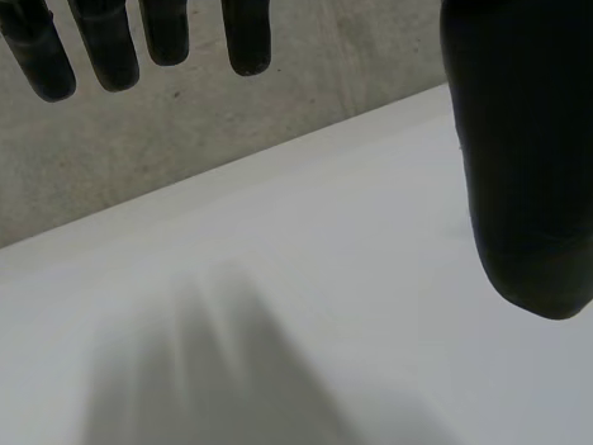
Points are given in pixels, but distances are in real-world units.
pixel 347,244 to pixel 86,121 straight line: 0.39 metres
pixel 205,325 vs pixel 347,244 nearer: pixel 205,325
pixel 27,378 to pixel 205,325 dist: 0.10 metres
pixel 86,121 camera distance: 0.56 metres
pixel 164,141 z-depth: 0.59 metres
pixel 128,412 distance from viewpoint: 0.21 metres
